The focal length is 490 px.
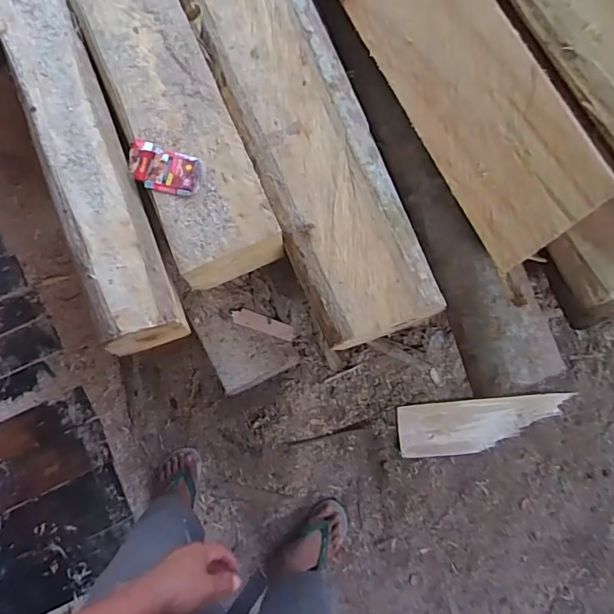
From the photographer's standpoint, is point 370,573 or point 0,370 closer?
point 370,573

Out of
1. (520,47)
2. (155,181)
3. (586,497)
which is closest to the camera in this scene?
(520,47)

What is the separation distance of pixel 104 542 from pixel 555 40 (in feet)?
5.153

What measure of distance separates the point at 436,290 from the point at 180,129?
0.556 metres

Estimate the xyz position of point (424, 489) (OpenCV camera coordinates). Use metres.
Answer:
(0.314, 0.491, 1.302)

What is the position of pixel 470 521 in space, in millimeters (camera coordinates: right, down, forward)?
(429, 564, 1272)

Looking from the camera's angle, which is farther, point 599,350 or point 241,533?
point 241,533

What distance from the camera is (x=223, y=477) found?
1.412 meters

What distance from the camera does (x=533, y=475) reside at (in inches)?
49.59

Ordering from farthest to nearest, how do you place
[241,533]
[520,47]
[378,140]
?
[241,533]
[378,140]
[520,47]

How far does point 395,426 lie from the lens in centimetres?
131.1

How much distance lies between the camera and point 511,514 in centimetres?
126.3

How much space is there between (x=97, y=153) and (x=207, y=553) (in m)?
0.706

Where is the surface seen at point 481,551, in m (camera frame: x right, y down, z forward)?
(0.454, 0.633, 1.257)

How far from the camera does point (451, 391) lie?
1303 millimetres

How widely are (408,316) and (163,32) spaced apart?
708mm

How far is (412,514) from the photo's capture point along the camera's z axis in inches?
51.37

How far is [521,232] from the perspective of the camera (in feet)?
2.667

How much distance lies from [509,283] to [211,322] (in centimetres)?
65.8

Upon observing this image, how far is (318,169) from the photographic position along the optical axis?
35.32 inches

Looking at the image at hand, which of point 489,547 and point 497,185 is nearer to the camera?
point 497,185

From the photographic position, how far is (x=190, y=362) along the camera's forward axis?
1.463 meters

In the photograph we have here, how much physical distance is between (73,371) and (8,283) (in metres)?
0.345
